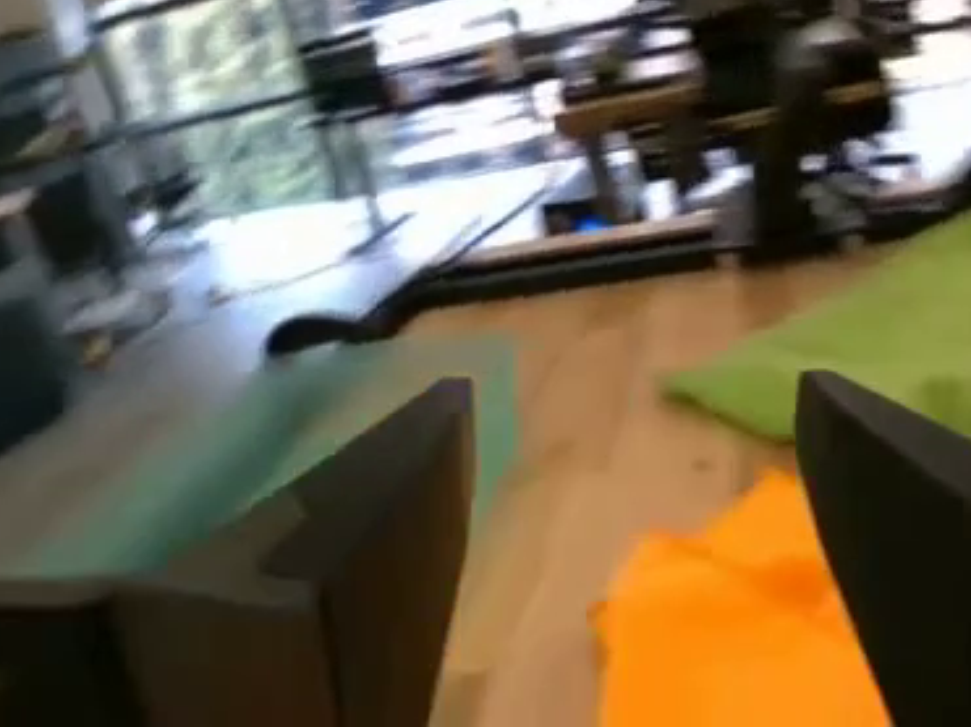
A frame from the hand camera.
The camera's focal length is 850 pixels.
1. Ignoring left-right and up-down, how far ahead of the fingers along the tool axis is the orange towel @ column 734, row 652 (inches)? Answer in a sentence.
Only counting the approach direction, the orange towel @ column 734, row 652 is forward of the fingertip plane by 5.9in.
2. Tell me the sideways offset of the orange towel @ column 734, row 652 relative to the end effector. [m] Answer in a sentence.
The sideways correction needed to align the end effector with the orange towel @ column 734, row 652 is 0.057m to the right.
